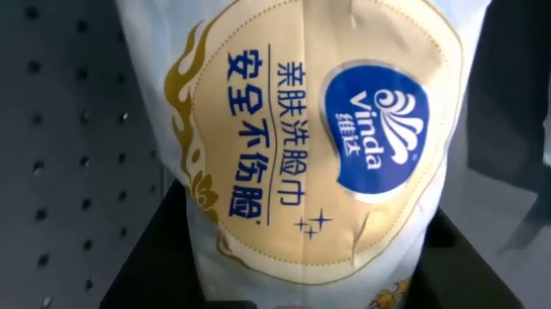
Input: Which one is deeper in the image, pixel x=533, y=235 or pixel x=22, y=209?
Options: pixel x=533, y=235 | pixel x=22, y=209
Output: pixel x=533, y=235
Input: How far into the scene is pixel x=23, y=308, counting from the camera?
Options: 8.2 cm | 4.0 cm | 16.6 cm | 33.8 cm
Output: 16.6 cm
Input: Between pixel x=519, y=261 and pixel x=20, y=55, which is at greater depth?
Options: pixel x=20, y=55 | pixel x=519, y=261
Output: pixel x=519, y=261
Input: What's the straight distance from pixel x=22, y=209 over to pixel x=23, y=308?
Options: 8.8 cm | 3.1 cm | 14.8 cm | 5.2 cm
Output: 5.2 cm
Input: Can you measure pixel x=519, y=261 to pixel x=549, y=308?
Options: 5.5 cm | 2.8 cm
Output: 2.8 cm
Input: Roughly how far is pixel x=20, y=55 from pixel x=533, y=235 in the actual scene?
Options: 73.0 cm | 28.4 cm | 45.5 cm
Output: 28.4 cm
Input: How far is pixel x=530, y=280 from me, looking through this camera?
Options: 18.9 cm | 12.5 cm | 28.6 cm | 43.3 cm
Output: 18.9 cm
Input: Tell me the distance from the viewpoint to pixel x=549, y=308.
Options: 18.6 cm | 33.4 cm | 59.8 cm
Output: 18.6 cm
